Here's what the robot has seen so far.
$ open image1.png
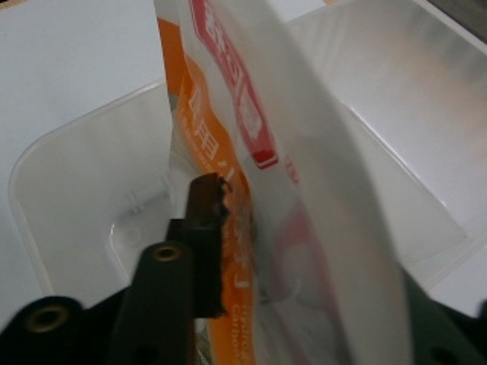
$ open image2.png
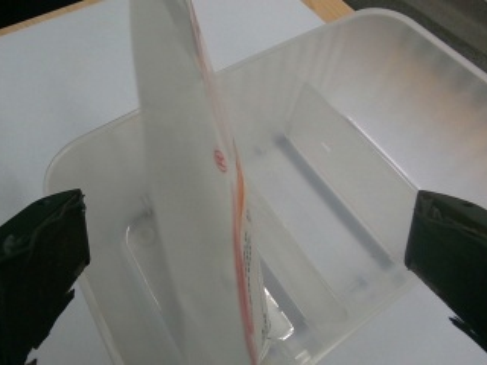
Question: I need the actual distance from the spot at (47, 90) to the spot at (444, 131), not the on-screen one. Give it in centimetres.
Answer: The distance is about 31.6 centimetres.

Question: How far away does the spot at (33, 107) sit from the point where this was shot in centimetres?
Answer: Somewhere near 27.3 centimetres.

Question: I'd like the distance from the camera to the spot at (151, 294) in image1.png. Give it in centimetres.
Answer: 5.9 centimetres from the camera.

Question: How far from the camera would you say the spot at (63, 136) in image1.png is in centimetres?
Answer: It's about 14.0 centimetres away.

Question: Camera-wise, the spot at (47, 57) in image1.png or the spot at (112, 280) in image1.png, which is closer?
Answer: The nearer one is the spot at (112, 280) in image1.png.

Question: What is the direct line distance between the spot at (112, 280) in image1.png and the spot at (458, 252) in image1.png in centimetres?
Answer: I get 22.6 centimetres.

